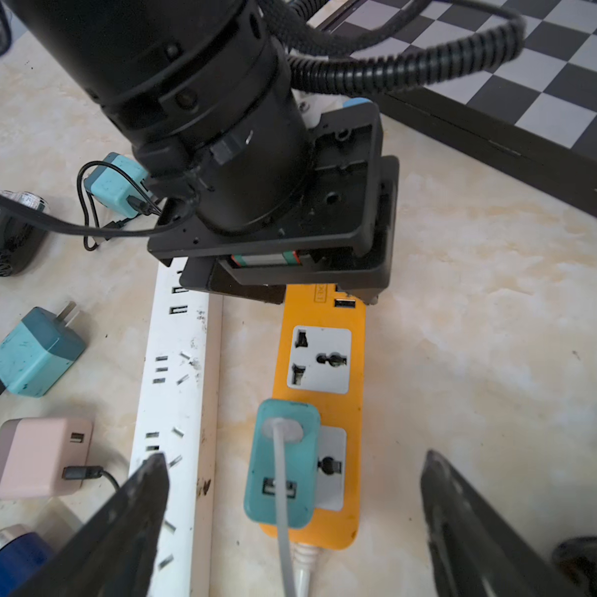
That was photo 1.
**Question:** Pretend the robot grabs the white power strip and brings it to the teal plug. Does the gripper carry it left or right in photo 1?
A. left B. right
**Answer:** A. left

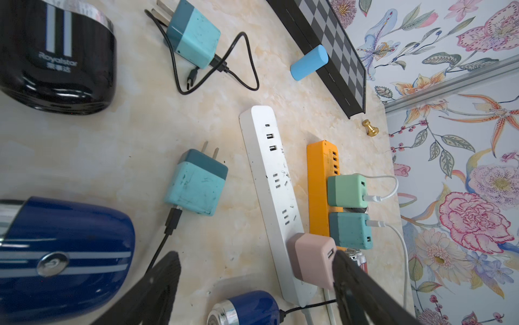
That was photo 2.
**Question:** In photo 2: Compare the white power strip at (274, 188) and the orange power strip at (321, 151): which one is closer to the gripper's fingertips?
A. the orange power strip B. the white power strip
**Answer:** B. the white power strip

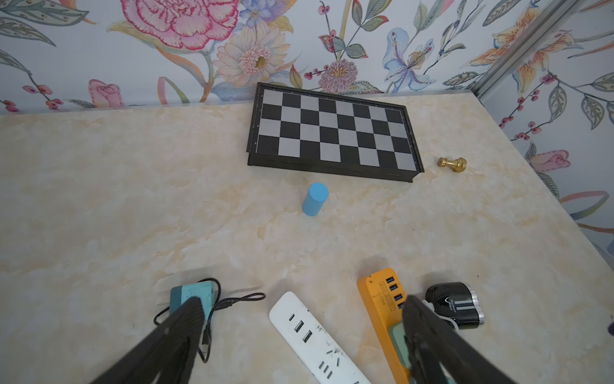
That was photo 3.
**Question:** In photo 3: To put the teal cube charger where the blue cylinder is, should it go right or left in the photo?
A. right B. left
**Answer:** A. right

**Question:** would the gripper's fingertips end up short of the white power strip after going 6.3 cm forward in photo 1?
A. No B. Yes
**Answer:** B. Yes

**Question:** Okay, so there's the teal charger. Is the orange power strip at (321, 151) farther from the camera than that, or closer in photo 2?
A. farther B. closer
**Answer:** A. farther

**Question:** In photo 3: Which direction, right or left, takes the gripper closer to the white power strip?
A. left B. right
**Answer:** B. right

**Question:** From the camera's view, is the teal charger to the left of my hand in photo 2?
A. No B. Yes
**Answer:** B. Yes

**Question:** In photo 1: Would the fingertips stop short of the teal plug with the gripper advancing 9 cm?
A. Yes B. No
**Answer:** A. Yes

